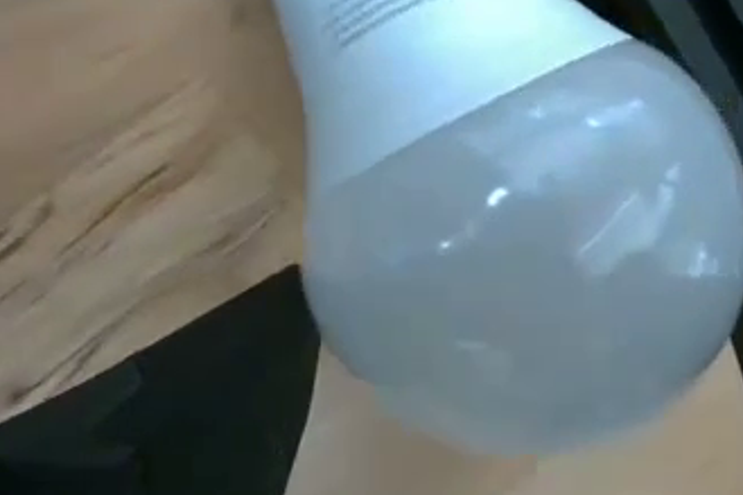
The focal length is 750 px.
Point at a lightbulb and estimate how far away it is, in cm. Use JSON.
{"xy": [495, 175], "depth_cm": 8.2}
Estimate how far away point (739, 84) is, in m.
0.137
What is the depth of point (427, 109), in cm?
8.6
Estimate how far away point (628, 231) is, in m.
0.084
